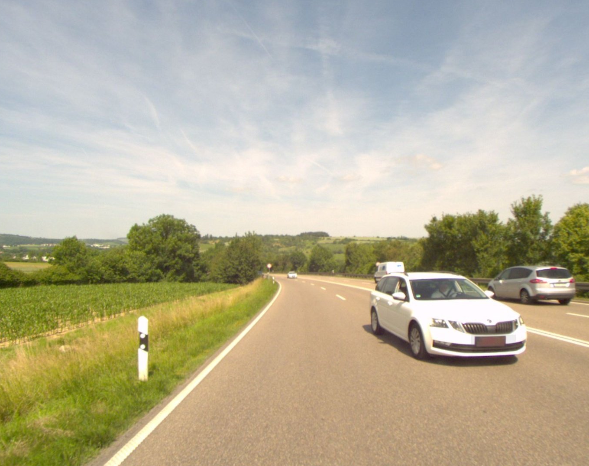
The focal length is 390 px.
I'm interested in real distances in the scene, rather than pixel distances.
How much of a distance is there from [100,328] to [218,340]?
10049mm

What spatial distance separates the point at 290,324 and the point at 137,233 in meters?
56.6

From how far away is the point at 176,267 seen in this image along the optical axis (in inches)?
2504

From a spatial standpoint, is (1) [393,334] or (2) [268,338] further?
(2) [268,338]

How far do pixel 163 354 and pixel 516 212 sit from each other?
26.4m

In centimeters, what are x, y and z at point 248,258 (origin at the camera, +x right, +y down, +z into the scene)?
(-785, 451, 6858)

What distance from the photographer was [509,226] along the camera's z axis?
109ft

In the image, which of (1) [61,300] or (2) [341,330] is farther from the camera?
(1) [61,300]

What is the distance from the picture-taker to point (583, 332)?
9.40 m

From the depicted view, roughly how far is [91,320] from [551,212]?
94.3 feet

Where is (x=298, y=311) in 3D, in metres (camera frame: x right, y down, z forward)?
(0.18, 3.25, 16.05)

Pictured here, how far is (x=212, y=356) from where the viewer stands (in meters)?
7.86

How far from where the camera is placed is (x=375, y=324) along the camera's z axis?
8935 millimetres

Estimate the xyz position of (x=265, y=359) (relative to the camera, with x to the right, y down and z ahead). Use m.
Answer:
(-0.54, 2.44, 7.41)

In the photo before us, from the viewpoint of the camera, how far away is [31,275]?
42.7m

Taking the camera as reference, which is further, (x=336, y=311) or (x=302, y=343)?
(x=336, y=311)

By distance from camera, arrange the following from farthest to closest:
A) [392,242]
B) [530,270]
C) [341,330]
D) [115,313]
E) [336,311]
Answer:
1. [392,242]
2. [530,270]
3. [115,313]
4. [336,311]
5. [341,330]

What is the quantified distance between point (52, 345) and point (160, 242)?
188ft

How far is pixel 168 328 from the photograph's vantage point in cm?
1039

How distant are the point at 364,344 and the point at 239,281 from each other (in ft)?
207

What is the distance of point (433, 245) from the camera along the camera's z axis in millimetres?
44326

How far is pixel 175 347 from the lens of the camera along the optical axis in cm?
872

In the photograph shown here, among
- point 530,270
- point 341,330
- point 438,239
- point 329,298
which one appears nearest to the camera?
point 341,330
